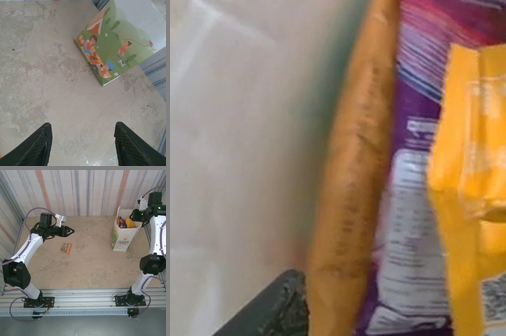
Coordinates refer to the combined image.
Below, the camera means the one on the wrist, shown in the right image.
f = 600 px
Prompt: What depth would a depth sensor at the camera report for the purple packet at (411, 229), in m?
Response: 0.224

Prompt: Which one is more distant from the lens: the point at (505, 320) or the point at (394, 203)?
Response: point at (394, 203)

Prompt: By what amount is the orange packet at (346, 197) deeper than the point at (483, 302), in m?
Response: 0.044

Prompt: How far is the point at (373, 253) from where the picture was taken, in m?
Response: 0.237

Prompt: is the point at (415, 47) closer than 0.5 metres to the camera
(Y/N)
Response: Y.

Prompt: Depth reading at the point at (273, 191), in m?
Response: 0.230

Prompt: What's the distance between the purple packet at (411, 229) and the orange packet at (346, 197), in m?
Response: 0.028

